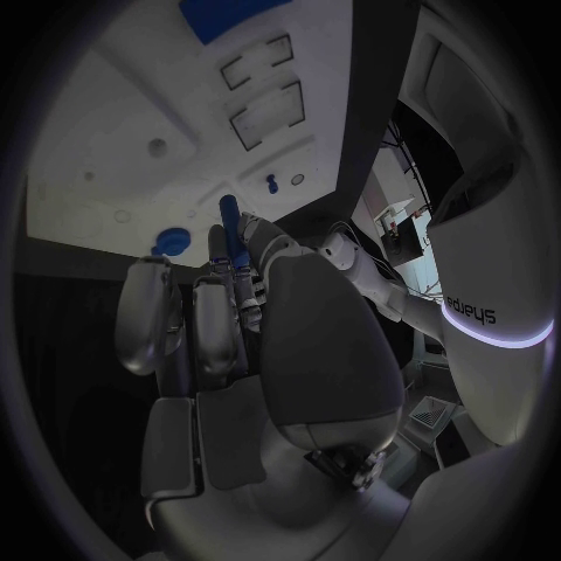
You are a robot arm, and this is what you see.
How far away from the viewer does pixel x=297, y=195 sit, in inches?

About 11.1 inches.

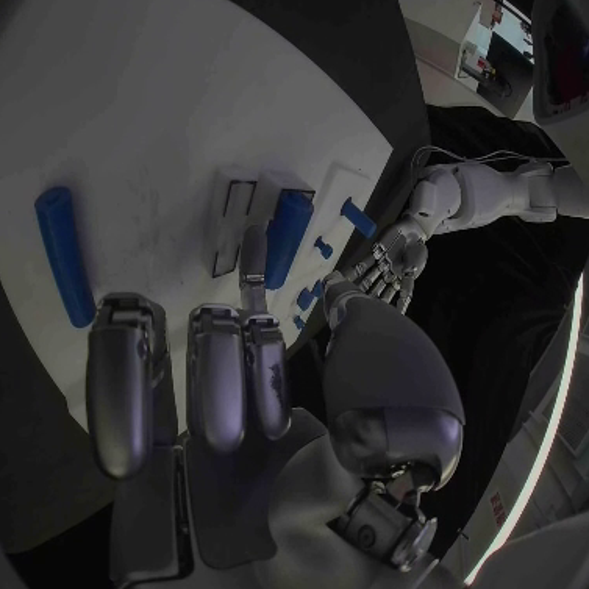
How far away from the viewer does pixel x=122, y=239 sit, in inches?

About 3.1 inches.

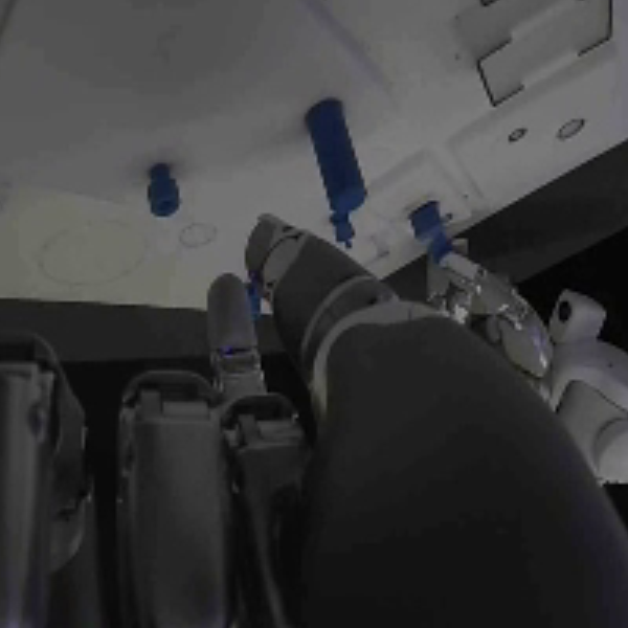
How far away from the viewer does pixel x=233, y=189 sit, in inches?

About 8.0 inches.

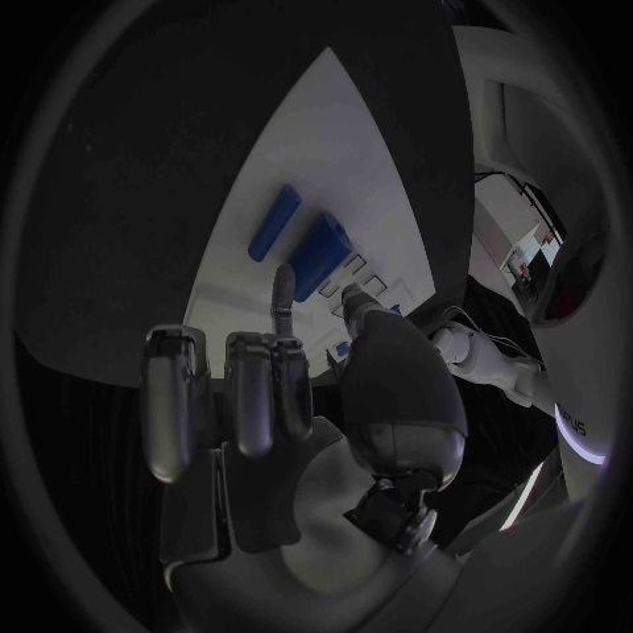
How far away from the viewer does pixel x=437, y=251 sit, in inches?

About 8.9 inches.

